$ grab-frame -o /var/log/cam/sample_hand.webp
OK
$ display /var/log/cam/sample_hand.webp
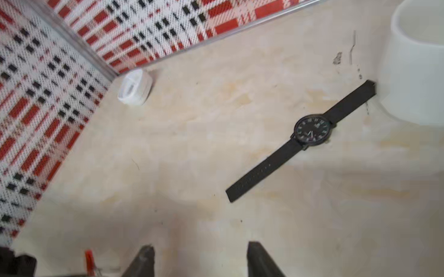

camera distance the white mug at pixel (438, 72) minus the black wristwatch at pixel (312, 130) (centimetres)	-9.0
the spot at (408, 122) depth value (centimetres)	22.2
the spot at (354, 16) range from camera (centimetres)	33.9
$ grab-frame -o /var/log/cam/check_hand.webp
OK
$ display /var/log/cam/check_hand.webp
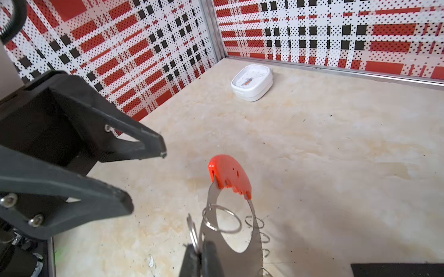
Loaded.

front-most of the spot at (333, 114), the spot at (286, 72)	spot at (333, 114)
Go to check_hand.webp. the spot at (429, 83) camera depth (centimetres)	45.1
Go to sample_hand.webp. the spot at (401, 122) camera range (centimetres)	23.0
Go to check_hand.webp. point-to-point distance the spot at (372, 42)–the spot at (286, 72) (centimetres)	18.4
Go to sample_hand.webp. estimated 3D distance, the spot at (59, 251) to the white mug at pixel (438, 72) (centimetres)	60.1
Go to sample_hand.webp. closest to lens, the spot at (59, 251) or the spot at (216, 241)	spot at (216, 241)
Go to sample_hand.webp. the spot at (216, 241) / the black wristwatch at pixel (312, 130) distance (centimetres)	17.3
